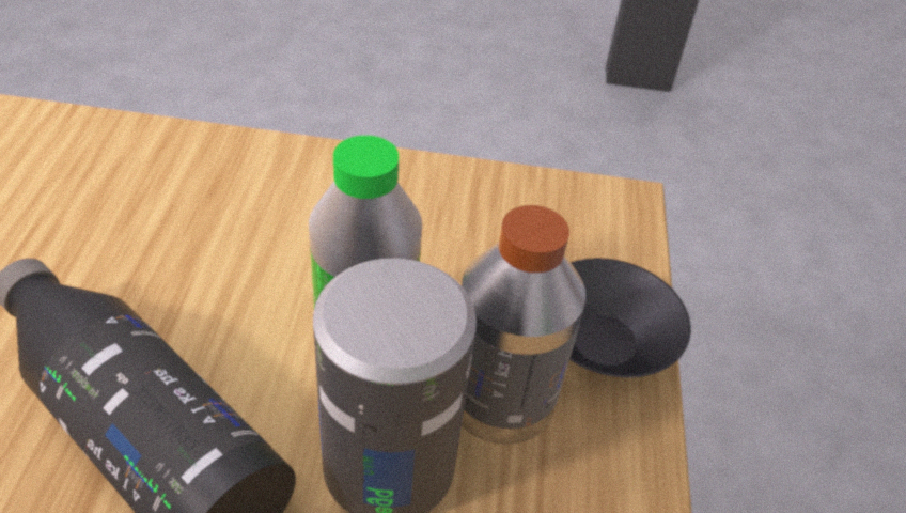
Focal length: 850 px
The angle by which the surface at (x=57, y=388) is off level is 55°.
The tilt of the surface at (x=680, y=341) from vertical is 47°.
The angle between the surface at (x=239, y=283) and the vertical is 90°.
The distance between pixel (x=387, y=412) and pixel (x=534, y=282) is 0.09 m.
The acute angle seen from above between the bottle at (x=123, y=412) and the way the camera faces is 51°.
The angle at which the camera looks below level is 45°.
